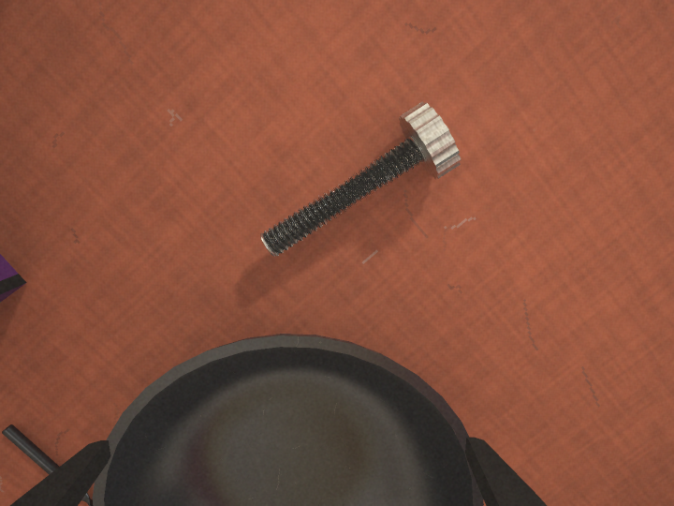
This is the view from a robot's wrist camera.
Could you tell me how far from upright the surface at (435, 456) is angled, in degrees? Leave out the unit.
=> 43
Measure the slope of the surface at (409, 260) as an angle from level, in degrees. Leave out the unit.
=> 0
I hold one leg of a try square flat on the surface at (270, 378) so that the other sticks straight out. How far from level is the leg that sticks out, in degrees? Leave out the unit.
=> 69
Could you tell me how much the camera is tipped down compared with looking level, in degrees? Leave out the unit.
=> 76
